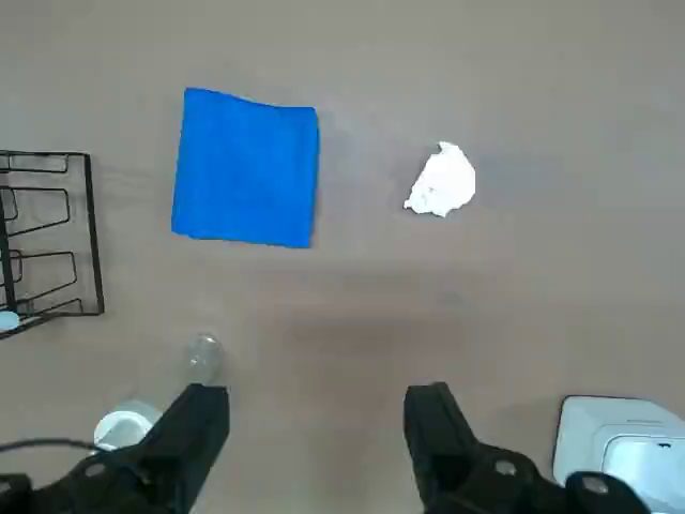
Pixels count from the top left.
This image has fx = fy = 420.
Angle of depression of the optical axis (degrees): 82
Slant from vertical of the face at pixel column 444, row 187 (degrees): 79
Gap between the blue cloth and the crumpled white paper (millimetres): 119
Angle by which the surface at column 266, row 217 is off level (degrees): 3
